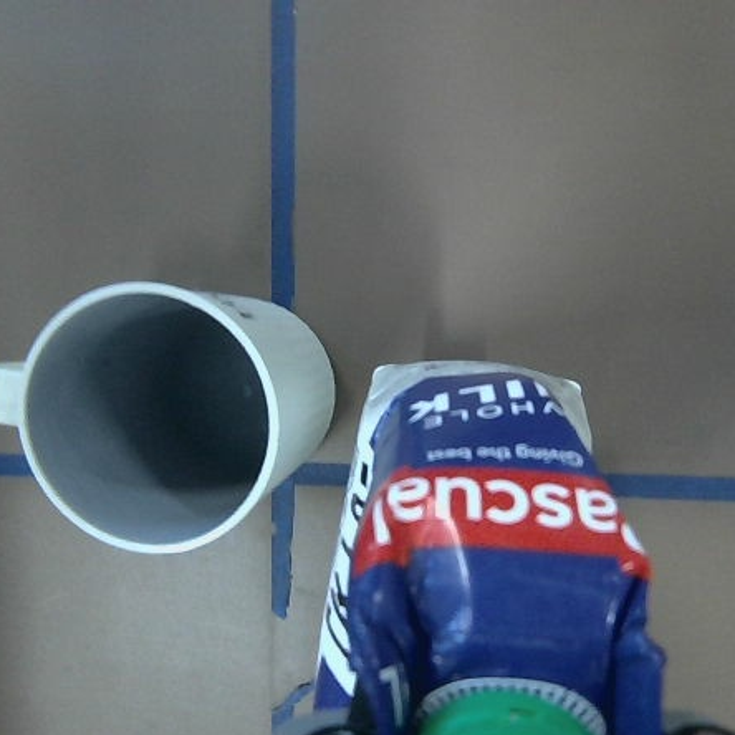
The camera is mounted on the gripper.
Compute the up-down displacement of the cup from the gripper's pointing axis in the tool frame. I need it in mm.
up 36
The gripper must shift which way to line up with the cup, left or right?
left
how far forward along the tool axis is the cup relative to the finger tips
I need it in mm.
168
